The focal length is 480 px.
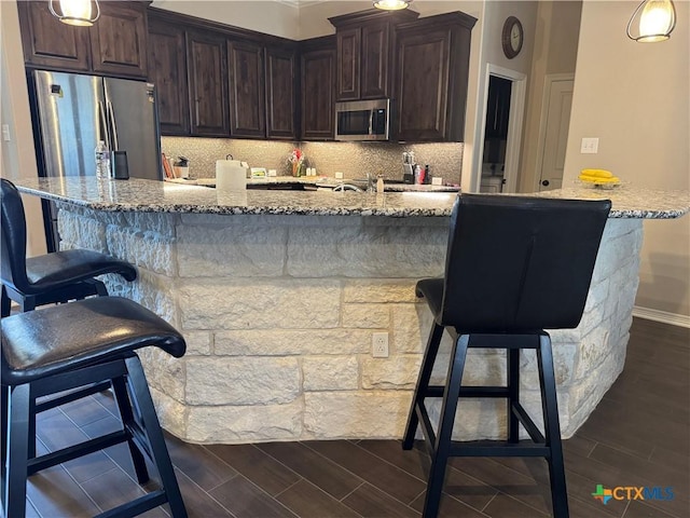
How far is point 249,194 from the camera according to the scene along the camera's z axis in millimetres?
1891

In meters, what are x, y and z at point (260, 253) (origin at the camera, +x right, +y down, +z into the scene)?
(-0.33, -0.02, 1.86)

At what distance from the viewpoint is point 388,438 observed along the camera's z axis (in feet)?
6.77

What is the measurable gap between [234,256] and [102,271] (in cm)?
57

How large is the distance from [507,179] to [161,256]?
4354 millimetres

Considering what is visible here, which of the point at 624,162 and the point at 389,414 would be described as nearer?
the point at 389,414

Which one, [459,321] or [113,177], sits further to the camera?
[113,177]

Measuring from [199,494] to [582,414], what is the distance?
67.6 inches

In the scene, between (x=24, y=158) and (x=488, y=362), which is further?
(x=24, y=158)

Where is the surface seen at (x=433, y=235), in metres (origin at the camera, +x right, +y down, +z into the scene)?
(0.36, -0.09, 1.92)

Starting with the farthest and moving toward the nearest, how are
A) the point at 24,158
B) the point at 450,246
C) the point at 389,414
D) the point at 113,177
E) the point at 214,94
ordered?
1. the point at 214,94
2. the point at 24,158
3. the point at 113,177
4. the point at 389,414
5. the point at 450,246

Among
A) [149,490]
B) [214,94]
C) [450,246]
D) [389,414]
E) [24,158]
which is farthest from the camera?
[214,94]

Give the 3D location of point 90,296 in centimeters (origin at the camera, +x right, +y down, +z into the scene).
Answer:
(-119, 17, 223)

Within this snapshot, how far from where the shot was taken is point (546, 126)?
5148 millimetres

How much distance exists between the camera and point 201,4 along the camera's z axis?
182 inches

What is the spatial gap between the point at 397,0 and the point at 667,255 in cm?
281

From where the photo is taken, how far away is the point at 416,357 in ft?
6.54

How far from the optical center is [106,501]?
5.51 feet

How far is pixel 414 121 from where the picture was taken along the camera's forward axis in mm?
4484

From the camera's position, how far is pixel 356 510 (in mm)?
1661

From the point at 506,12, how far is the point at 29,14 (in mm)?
3964

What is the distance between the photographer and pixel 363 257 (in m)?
1.90

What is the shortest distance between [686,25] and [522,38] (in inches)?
69.4
